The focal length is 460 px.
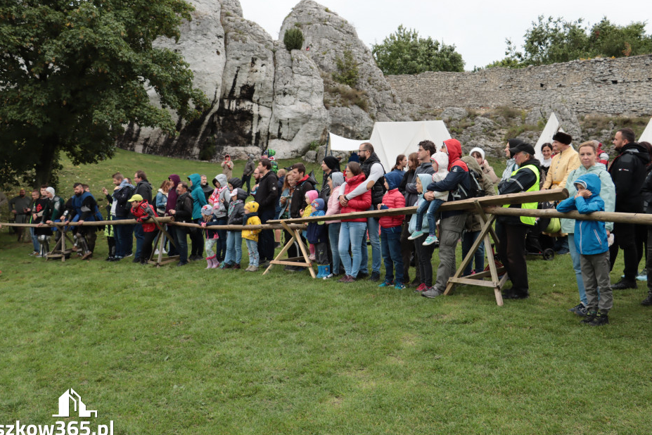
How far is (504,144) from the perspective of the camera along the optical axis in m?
28.3

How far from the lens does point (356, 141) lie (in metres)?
22.0

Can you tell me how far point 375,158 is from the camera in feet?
26.4

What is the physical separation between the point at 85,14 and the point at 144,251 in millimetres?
7512

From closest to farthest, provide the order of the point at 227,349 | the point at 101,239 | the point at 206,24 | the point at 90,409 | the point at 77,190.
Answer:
1. the point at 90,409
2. the point at 227,349
3. the point at 77,190
4. the point at 101,239
5. the point at 206,24

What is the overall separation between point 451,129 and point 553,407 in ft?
95.3

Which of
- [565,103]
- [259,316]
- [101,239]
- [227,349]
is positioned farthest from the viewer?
[565,103]

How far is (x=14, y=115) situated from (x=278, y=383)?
12.3 metres

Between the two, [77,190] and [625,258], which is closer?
[625,258]

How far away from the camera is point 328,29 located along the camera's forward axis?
3779 cm

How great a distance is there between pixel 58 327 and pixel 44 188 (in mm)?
7444

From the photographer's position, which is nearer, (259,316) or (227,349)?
(227,349)

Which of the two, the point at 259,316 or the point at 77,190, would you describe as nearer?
the point at 259,316

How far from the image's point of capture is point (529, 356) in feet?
15.2

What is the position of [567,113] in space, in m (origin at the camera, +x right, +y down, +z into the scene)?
(15.09, -6.48, 28.73)

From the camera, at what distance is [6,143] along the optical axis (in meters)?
13.9

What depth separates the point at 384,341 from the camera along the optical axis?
5.32 m

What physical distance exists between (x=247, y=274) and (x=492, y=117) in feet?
88.5

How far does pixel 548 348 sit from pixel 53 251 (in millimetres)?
12162

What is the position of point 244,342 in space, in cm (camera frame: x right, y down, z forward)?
(-100, 153, 563)

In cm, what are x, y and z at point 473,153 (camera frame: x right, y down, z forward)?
(280, -123, 874)

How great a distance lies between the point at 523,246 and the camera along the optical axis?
6.24 metres

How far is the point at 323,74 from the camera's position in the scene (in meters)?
35.8
